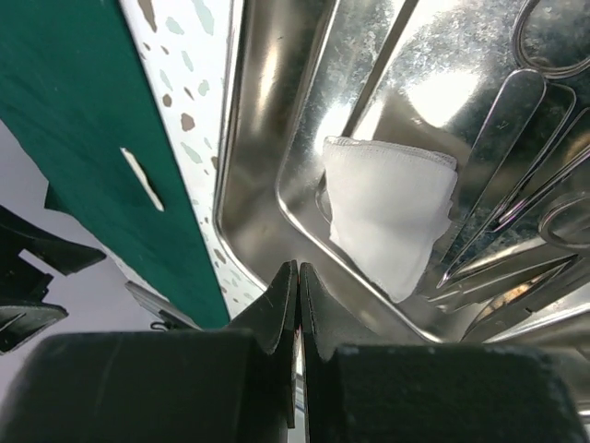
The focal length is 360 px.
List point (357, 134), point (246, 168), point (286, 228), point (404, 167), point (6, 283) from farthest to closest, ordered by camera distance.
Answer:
point (6, 283) > point (286, 228) > point (246, 168) > point (357, 134) > point (404, 167)

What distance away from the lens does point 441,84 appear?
12.0 cm

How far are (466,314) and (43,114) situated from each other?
0.535 meters

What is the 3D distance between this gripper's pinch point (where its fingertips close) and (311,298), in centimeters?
4.8

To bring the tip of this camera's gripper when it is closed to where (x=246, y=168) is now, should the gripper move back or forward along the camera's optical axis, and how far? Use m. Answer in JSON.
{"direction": "forward", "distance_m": 0.029}

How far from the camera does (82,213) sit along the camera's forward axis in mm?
712

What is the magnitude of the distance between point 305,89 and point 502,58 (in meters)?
0.082

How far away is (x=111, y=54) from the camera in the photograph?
0.253 metres

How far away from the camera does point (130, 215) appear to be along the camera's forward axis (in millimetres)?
479

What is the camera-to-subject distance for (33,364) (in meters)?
0.033

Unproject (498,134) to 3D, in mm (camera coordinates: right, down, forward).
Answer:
(63, -30, 116)

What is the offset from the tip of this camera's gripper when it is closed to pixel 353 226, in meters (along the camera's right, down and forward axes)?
(0.025, -0.018, 0.016)

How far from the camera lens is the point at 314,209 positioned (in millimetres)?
210

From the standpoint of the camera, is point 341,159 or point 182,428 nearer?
point 182,428

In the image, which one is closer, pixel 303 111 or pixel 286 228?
pixel 303 111

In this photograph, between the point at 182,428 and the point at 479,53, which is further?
the point at 479,53

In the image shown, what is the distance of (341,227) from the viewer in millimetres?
174

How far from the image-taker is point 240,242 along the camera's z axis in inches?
8.30

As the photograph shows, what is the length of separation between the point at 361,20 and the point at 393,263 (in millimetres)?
96

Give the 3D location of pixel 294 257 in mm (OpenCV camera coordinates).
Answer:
(-5, 18, 221)

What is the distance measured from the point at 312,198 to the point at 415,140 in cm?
7.9

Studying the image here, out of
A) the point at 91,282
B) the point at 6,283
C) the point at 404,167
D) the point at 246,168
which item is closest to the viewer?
the point at 404,167

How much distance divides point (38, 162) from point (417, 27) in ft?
2.637

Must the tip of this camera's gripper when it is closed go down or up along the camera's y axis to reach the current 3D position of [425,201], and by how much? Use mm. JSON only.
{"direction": "up", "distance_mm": 27}

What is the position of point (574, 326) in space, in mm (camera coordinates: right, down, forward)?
(106, 38, 139)

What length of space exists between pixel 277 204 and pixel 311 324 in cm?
14.8

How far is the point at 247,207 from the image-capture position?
8.08 inches
